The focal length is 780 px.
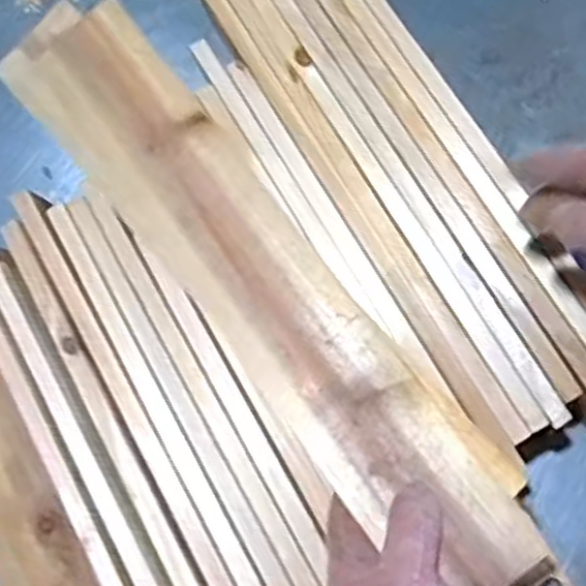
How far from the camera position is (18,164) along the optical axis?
698 mm

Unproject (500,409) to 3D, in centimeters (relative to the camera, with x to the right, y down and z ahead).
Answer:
(14.3, 8.0, 53.0)

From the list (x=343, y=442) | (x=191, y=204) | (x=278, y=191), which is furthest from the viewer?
(x=278, y=191)

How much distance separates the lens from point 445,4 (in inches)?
27.46

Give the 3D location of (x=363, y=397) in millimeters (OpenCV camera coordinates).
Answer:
(43, 63, 474)

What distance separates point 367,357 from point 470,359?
3.98 inches

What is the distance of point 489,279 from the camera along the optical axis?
1.812 feet

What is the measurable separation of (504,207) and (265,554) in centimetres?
29.3

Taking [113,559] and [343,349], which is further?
[113,559]

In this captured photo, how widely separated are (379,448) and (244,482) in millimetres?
120

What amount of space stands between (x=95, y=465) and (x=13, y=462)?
0.08 metres

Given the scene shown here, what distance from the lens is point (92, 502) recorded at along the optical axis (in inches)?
21.58

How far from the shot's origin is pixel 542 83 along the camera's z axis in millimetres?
668

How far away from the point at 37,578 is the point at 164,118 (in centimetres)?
33.0

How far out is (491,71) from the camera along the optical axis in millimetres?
677

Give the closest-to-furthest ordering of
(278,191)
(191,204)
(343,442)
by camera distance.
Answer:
(343,442), (191,204), (278,191)

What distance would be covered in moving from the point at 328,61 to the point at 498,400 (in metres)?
0.29

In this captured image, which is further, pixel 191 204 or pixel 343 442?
pixel 191 204

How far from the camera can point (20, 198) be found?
60.7cm

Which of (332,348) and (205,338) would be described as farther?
(205,338)

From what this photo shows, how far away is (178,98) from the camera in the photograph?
21.68 inches

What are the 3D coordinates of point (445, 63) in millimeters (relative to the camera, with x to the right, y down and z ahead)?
(136, -203, 676)

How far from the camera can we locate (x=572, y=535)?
22.86 inches
